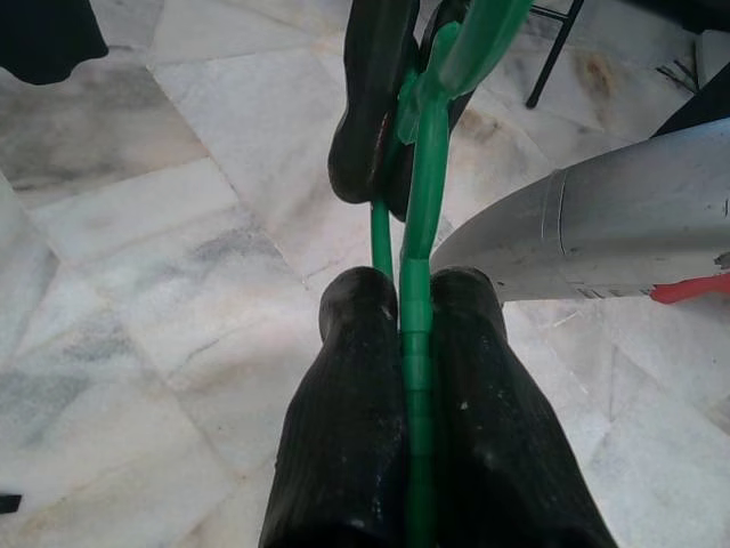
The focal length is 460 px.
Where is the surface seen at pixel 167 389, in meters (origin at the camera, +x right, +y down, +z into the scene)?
(-0.303, 0.173, 0.696)

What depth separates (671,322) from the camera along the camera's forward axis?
932 mm

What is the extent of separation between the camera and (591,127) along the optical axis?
108.6 centimetres

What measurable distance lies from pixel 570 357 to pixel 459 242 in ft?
2.053

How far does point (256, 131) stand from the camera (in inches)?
34.46

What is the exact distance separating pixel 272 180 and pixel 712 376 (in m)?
0.956

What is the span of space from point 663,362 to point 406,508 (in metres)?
1.031

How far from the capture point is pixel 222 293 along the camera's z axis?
762 mm

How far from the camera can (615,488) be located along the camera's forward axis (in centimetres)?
79.7

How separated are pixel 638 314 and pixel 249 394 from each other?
0.770 meters

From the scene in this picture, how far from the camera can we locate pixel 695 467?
2.797 ft

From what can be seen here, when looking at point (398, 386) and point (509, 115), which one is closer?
point (398, 386)

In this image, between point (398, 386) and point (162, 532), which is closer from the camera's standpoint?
point (398, 386)

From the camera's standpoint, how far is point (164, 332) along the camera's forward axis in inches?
28.43

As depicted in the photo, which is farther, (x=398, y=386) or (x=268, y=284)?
(x=268, y=284)

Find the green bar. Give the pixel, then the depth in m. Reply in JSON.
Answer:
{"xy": [418, 378], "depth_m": 0.068}

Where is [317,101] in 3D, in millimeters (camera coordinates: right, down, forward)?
(-97, -357, 927)

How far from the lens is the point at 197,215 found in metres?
0.800
